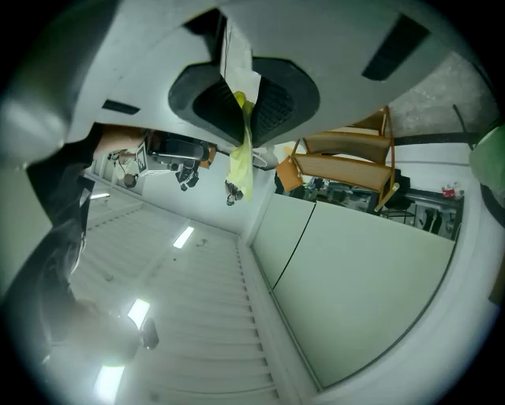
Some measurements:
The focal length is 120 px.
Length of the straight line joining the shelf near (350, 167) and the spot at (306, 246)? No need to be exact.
4 ft
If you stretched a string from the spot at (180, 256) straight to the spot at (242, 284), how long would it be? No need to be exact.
5 ft
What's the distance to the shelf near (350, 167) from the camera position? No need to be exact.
2 ft
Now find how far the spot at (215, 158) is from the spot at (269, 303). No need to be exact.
14 ft
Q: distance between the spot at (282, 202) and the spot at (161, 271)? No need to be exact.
10 ft
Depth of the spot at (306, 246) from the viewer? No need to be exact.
5 ft
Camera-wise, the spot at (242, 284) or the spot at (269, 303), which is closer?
the spot at (269, 303)
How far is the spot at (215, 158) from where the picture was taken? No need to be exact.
13 ft
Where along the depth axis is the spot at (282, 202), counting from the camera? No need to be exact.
9 ft
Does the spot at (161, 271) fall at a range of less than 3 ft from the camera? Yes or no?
no
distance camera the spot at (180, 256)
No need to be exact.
8 ft
